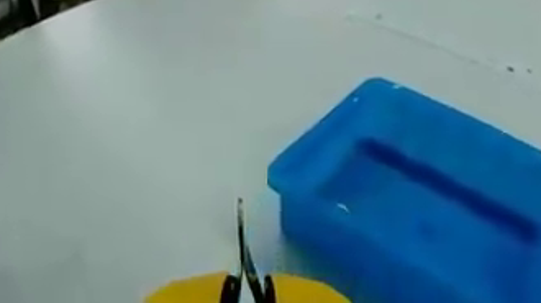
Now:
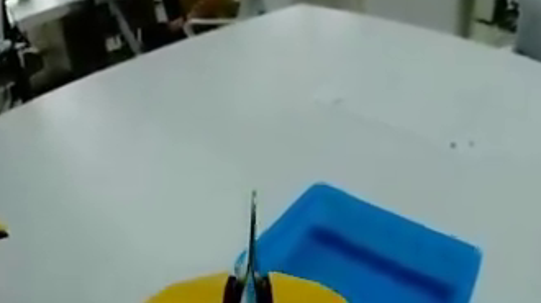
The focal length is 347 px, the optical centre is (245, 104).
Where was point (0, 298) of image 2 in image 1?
out of view
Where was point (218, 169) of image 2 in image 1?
[243, 77]
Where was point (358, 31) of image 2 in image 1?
out of view
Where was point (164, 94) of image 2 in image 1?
[183, 9]
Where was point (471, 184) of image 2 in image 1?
[532, 111]
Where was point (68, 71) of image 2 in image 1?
hidden
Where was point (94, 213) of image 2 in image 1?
[90, 126]
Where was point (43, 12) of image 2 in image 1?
out of view
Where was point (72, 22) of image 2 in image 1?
out of view
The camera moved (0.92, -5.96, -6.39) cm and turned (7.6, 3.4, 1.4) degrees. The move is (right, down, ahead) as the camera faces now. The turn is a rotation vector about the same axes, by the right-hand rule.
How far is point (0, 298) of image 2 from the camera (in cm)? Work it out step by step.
Match in image 1: out of view, so can't triangulate
Depth ≈ 23.6 cm
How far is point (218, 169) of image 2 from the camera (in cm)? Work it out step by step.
Match in image 1: (243, 77)
Lens distortion: small
Without the rotation = (243, 77) rotated by (-7.6, -3.4, -1.4) degrees = (222, 123)
Disparity in y = 123 − 169 = -46 px
Pixels from centre = 123 − 104 = 19 px
Depth = (focal length × move down − pixels from centre × move ahead) ÷ disparity = (347 × (-5.96) − 19 × (-6.39)) ÷ (-46) = (-2068.12 − (-121.41)) ÷ (-46) = -1946.71 ÷ (-46) = 42.3 cm
